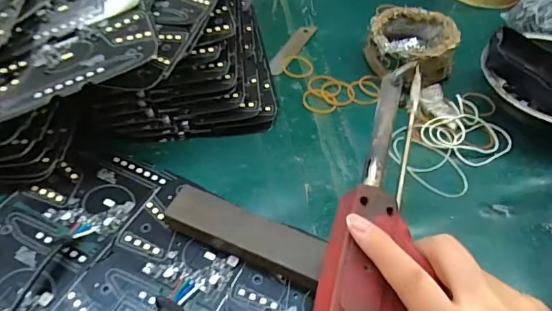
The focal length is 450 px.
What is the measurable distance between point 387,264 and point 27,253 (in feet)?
0.785

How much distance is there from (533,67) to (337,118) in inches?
7.78

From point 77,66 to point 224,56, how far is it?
117mm

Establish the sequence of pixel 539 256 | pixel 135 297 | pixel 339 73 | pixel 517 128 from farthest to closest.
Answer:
pixel 339 73 → pixel 517 128 → pixel 539 256 → pixel 135 297

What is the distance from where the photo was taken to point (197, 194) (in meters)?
0.327

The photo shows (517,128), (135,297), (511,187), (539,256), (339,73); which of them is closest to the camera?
(135,297)

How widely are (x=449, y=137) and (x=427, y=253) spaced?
0.583ft

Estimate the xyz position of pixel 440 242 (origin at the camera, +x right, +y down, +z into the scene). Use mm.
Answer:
(89, 47, 242)

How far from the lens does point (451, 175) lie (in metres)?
0.368

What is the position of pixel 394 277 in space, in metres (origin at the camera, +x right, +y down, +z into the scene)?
(0.058, 0.059, 0.218)

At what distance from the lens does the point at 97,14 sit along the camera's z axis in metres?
0.367

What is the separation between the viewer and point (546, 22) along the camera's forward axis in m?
0.442

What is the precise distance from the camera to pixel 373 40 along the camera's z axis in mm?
432

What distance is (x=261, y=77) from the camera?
0.420 metres

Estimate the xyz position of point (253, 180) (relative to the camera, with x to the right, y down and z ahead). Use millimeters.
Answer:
(-18, 20, 357)

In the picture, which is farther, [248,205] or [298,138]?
[298,138]

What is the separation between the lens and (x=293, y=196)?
348mm

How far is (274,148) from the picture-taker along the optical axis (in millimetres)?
381

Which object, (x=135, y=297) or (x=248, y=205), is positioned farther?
(x=248, y=205)

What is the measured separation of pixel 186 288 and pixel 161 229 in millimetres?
50

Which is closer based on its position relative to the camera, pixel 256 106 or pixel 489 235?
pixel 489 235

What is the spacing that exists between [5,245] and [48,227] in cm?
2.8

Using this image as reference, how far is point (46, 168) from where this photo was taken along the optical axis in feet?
1.112
